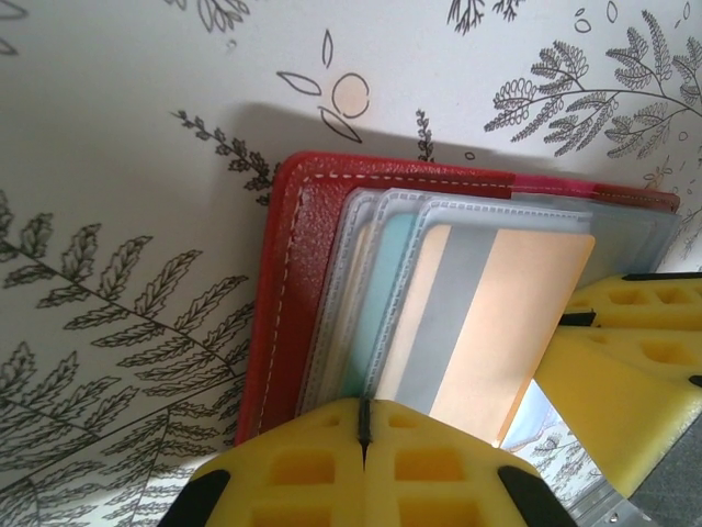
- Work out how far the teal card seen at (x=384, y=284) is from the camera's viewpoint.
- approx. 0.082 m
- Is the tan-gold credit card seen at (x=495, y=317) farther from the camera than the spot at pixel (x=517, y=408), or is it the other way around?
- the spot at pixel (x=517, y=408)
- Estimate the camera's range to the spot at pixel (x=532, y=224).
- approx. 0.094 m
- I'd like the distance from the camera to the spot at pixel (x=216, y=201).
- approx. 0.068 m
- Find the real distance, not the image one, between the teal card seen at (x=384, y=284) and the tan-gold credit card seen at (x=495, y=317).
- approx. 0.035 m
